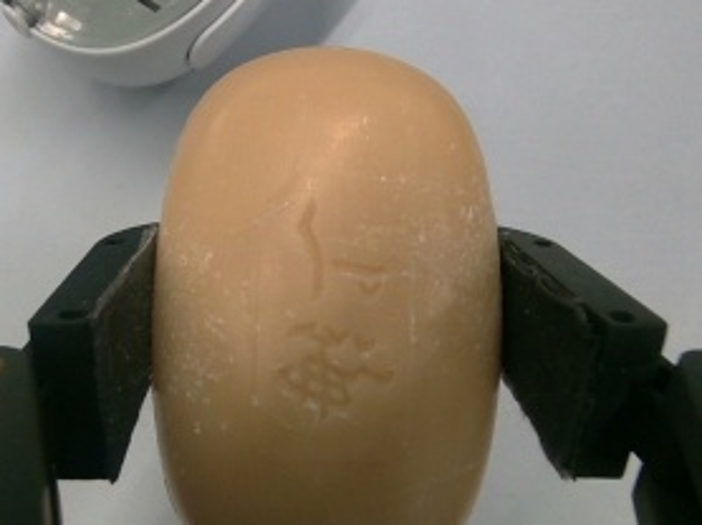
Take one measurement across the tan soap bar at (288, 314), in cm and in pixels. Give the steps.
Actual size ≈ 5.4 cm
Edges: (155, 314), (498, 314)
Size in the image = 498 - 155 = 343 px
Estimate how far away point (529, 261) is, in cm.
8.9
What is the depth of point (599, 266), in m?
0.19
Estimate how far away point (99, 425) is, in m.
0.07
